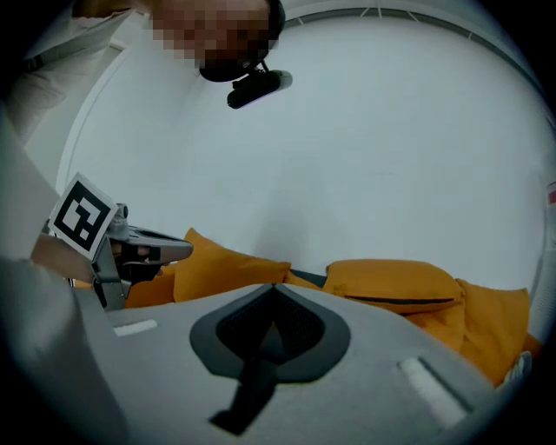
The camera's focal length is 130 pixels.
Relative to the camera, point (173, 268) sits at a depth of 20.4 inches.
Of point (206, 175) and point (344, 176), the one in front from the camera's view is point (344, 176).
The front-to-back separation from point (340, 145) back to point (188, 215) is 15.4 inches.
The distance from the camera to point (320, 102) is 16.7 inches.
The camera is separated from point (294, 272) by 17.9 inches.
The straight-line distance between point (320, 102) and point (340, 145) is 9.5 inches.
